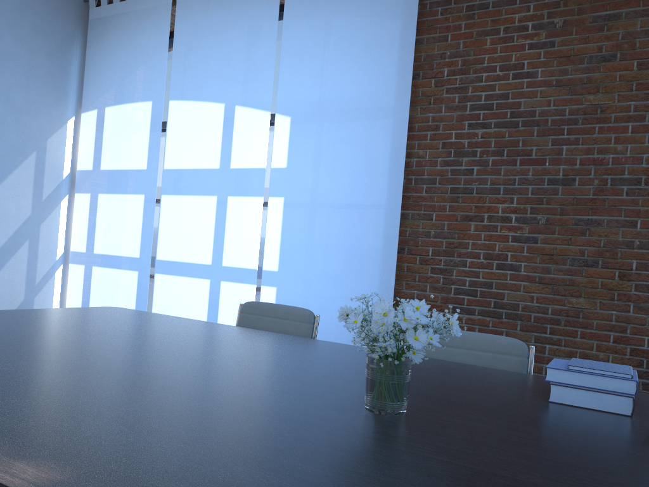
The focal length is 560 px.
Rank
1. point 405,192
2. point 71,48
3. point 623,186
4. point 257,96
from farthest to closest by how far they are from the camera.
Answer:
point 71,48, point 257,96, point 405,192, point 623,186

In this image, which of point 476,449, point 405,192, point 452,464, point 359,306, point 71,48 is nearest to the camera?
point 452,464

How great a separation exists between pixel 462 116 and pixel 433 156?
0.34 metres

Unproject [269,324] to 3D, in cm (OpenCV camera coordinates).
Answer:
(-30, 32, 310)

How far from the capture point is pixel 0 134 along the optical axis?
539cm

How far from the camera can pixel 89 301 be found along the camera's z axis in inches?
230

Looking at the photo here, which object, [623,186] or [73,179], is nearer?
[623,186]

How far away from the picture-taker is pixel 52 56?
580cm

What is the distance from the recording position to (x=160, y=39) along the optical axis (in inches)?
216

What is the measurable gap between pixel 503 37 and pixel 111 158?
154 inches

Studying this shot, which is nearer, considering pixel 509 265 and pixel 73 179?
pixel 509 265

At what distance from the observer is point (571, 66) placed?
3.71m

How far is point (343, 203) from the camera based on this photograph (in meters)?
4.42

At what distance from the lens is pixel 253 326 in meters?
3.15

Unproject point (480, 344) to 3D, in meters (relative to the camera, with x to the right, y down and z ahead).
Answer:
(0.68, 0.34, 2.45)

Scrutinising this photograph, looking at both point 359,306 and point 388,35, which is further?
point 388,35

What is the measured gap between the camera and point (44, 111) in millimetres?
5769

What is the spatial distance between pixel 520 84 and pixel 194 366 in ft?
10.3

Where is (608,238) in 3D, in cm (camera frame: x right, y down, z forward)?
(180, -17, 356)

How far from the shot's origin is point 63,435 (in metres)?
1.06

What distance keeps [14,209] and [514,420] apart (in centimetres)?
553

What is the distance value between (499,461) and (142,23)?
573 centimetres

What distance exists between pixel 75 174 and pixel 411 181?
389 cm
